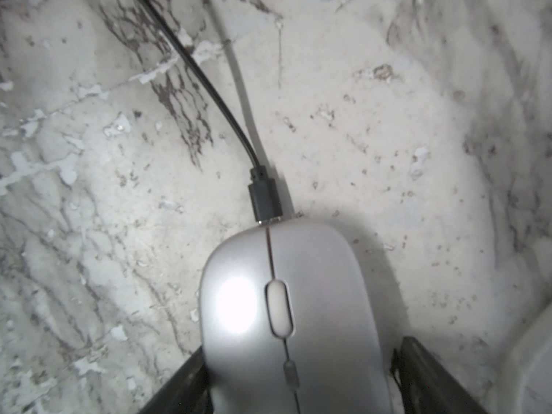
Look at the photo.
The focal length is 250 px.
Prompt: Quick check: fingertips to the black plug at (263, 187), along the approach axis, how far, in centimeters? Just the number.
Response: 1.9

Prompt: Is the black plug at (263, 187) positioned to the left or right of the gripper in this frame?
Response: left

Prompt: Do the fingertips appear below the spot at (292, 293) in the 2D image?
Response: yes

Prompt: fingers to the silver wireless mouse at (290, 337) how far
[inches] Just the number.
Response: 1.1

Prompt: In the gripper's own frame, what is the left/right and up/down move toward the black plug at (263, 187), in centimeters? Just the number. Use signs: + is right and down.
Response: -1.5, -5.7

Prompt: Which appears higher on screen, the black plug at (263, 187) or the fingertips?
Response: the black plug at (263, 187)

